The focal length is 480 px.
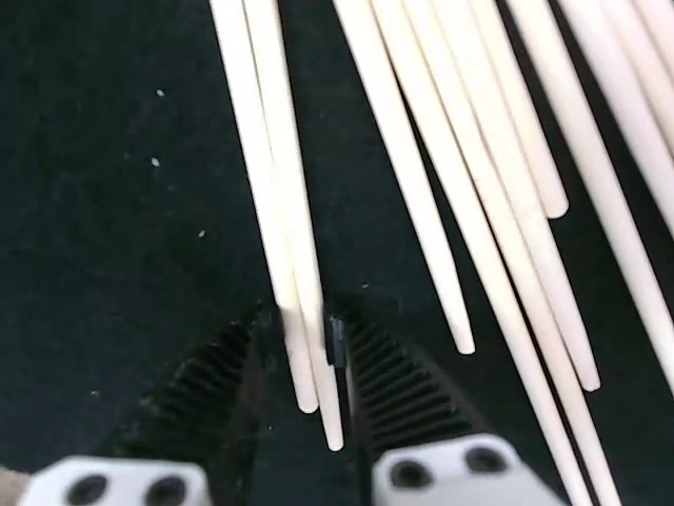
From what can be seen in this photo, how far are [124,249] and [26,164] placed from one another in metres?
0.026

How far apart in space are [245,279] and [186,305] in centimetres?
1.7

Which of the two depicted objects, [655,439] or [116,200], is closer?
[116,200]

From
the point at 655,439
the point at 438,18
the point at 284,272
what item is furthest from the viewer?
the point at 655,439

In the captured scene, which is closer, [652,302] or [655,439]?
[652,302]

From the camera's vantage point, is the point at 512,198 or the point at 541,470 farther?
the point at 541,470

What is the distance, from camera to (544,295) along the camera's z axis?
116mm

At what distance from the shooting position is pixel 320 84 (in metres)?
0.095

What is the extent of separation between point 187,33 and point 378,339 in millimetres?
74

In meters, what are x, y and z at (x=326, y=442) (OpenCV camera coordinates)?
(-0.001, 0.057, 0.141)

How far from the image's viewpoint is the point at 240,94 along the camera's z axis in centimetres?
9.6

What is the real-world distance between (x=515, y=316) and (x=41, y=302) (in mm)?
117

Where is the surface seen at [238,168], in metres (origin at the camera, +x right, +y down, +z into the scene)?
(-0.020, -0.017, 0.103)

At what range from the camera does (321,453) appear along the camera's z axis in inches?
5.65

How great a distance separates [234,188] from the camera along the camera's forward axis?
105mm

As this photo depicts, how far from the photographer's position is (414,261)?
11.3cm

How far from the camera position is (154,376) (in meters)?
0.128

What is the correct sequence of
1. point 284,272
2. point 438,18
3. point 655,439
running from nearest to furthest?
point 438,18 < point 284,272 < point 655,439

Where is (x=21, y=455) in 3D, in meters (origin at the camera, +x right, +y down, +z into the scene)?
(-0.092, 0.062, 0.142)

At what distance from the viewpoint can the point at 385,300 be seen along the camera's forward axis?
118mm

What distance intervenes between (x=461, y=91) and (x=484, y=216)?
29 mm

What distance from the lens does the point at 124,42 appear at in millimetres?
92
